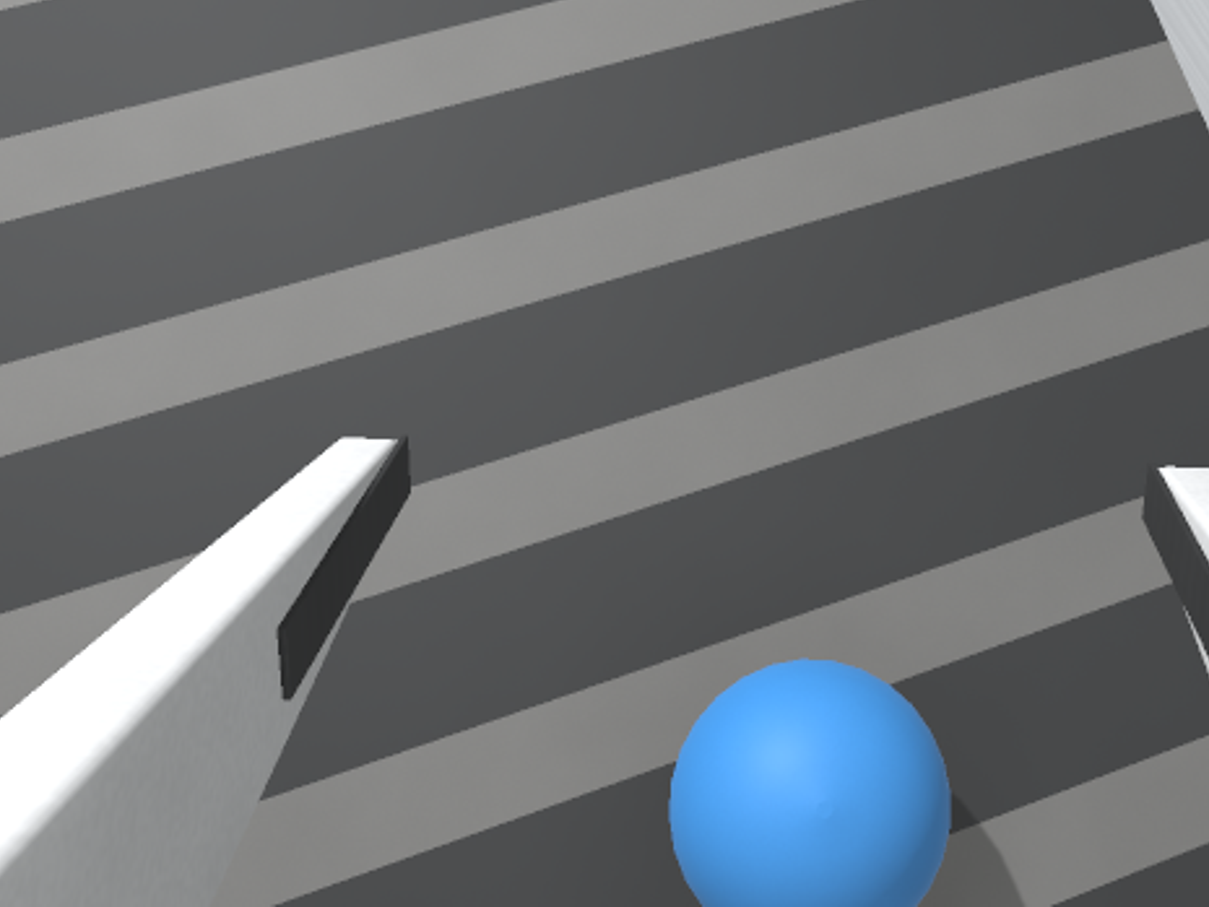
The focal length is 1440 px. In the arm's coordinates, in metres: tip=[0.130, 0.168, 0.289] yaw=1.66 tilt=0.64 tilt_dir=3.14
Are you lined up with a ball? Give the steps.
Ball: pixel (809, 793)
Where the gripper would land if lowered vertically: (713, 632)
Error right in the image ~ 0.018 m
Error up in the image ~ -0.033 m
Image right, in the arm's axes = (cos(yaw), sin(yaw)) = (cos(1.66), sin(1.66)) = (-0.089, 0.996)
Image up, in the arm's axes = (-sin(yaw), cos(yaw)) = (-0.996, -0.089)
Move = error right * image right + error up * image up = 0.018 * (-0.089, 0.996) + (-0.033) * (-0.996, -0.089) = (0.031, 0.021) m
Goal = tip + move = (0.130, 0.168) + (0.031, 0.021) = (0.161, 0.189) m
Distance to move = sqrt(0.031**2 + 0.021**2) = 0.037 m
Lined up (within 0.02 m)? 0.037 >= 0.02, so no
